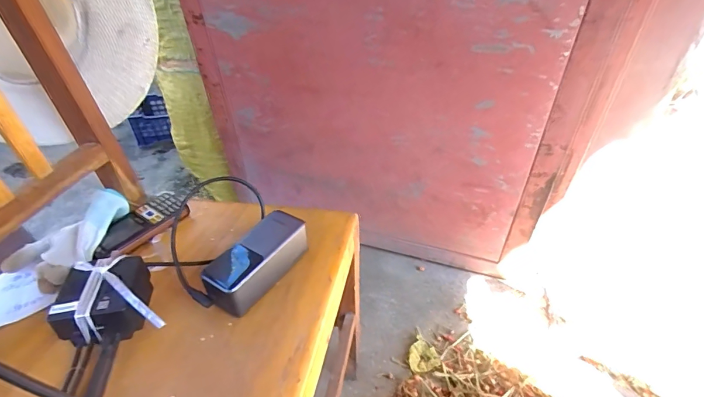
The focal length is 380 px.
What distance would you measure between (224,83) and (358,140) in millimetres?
342

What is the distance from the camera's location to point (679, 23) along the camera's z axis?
61.7 cm

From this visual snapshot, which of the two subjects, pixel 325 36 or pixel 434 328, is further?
pixel 434 328

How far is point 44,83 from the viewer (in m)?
0.52

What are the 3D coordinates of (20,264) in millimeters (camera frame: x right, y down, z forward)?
(-416, 83, 480)

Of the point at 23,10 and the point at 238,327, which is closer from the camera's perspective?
the point at 238,327

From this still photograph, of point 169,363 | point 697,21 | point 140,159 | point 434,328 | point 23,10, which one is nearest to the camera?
point 169,363

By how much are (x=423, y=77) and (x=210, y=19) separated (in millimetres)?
461

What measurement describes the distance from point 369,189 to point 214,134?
0.46m

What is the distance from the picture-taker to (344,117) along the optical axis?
84.3cm

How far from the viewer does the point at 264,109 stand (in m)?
0.91

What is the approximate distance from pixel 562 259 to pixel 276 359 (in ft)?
2.65

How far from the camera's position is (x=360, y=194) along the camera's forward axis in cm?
95.2

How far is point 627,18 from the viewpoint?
0.57 m

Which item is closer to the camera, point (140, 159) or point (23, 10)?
point (23, 10)

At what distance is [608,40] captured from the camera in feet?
1.94

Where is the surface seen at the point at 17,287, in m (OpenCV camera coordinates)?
(-0.413, 0.109, 0.472)

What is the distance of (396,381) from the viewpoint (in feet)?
2.62

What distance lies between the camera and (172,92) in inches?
41.71

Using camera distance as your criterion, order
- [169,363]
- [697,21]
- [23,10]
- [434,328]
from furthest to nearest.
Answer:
[434,328], [697,21], [23,10], [169,363]

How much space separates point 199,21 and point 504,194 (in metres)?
0.74

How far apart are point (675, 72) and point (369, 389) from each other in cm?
83.0

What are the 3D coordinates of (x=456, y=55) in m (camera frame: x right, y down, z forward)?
(0.184, -0.249, 0.668)
